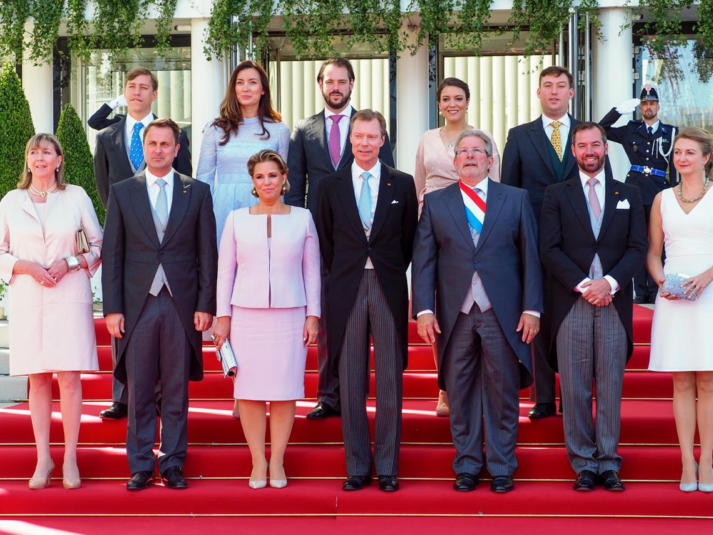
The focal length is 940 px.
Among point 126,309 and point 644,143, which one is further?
point 644,143

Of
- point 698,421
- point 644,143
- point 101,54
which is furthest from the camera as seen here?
point 101,54

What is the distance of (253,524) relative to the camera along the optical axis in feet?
14.6

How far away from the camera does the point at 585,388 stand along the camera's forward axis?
4.61 m

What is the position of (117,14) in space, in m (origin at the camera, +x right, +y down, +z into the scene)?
(-2.23, -2.36, 8.71)

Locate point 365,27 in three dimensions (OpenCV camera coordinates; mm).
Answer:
(80, -2200, 8570)

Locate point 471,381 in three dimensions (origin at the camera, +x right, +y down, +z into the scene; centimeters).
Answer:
(57, 57, 465)

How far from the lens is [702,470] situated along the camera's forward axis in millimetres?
4572

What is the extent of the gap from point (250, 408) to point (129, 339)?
2.28 ft

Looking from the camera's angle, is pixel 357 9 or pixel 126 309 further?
pixel 357 9

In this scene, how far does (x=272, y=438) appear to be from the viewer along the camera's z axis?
470 cm

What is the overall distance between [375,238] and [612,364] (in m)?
1.32

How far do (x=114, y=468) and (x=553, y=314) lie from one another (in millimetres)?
2421

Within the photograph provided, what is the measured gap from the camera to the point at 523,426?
16.5 feet

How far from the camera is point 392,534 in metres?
4.24

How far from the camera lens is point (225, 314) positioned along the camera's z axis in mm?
4690

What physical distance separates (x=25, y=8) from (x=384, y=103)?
11.5 ft

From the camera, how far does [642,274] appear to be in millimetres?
7616

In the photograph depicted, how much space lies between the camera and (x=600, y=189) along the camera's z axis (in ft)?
15.5

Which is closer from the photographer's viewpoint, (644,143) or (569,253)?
(569,253)

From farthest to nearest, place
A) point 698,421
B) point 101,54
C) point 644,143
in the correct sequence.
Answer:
point 101,54
point 644,143
point 698,421

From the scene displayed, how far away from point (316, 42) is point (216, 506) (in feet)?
16.7

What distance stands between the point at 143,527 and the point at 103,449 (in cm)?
74
